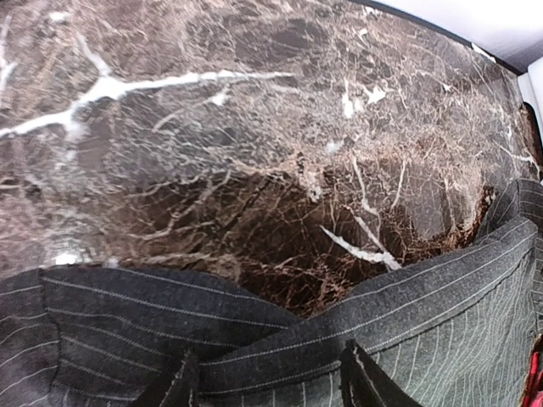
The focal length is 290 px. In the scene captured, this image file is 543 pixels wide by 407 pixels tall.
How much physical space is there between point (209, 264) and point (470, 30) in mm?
385

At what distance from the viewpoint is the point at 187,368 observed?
79 millimetres

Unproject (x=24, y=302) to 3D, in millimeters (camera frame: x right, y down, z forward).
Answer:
(-103, 42, 91)

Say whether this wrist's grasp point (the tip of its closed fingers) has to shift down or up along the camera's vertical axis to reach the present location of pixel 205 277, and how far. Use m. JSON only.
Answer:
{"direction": "up", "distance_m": 0.024}

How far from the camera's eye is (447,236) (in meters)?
0.18

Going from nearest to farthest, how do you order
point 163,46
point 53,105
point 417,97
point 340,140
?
point 53,105
point 163,46
point 340,140
point 417,97

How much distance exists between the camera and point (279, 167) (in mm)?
146

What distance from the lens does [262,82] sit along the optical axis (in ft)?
0.49

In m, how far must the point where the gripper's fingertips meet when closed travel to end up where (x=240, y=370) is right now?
0.01

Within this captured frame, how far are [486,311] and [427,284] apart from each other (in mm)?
56

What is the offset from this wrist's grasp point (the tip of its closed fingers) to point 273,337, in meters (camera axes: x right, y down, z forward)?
(0.001, -0.006, 0.006)

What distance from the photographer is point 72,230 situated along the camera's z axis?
0.11 m

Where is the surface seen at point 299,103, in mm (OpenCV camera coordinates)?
(19, -56, 154)

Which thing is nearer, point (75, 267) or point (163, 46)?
point (75, 267)

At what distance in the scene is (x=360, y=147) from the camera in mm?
164

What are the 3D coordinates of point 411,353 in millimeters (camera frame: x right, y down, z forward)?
(65, 66, 106)

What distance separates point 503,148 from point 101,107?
350mm

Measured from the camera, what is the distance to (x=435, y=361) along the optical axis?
114 millimetres

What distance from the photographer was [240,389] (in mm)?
91

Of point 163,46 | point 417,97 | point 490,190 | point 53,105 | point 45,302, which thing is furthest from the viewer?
point 490,190

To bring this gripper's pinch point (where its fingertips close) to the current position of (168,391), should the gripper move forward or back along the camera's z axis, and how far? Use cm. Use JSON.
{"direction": "back", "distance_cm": 3.0}

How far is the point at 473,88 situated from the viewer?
22.5cm

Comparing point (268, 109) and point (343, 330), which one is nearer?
point (343, 330)

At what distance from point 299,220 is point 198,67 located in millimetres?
96
